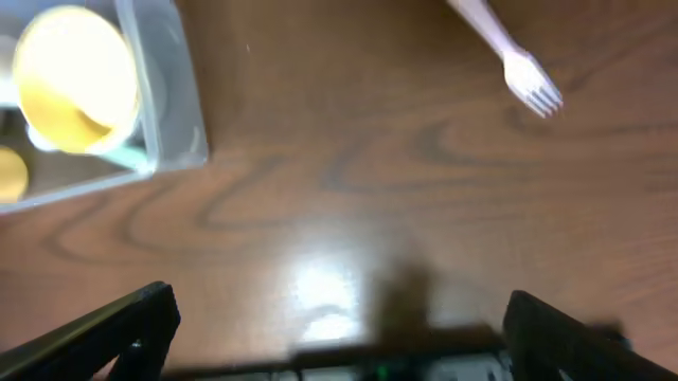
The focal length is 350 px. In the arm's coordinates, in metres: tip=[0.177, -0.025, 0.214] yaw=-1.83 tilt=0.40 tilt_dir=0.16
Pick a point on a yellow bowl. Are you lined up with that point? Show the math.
Yellow bowl: at (74, 72)
Going straight down, the gripper lands at: (378, 211)
Error right in the image ≈ -0.270 m
Error up in the image ≈ 0.125 m
Image right, in the arm's axes = (cos(yaw), sin(yaw)) = (cos(-1.83), sin(-1.83)) = (-0.256, -0.967)
Image up, in the arm's axes = (-sin(yaw), cos(yaw)) = (0.967, -0.256)
Move = error right × image right + error up × image up = -0.270 × (-0.256, -0.967) + 0.125 × (0.967, -0.256) = (0.190, 0.229) m
Goal = tip + move = (0.177, -0.025) + (0.190, 0.229) = (0.367, 0.204) m
Distance to move = √(0.190² + 0.229²) = 0.298 m
Lined up (within 0.02 m)? 0.298 ≥ 0.02, so no
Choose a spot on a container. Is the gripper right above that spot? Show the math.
Container: at (171, 141)
Going straight down, the gripper lands at: (378, 211)
Error right in the image ≈ -0.211 m
Error up in the image ≈ 0.066 m
Image right, in the arm's axes = (cos(yaw), sin(yaw)) = (cos(-1.83), sin(-1.83)) = (-0.256, -0.967)
Image up, in the arm's axes = (-sin(yaw), cos(yaw)) = (0.967, -0.256)
Move = error right × image right + error up × image up = -0.211 × (-0.256, -0.967) + 0.066 × (0.967, -0.256) = (0.118, 0.187) m
Goal = tip + move = (0.177, -0.025) + (0.118, 0.187) = (0.295, 0.162) m
Distance to move = √(0.118² + 0.187²) = 0.221 m
Lined up (within 0.02 m)? 0.221 ≥ 0.02, so no
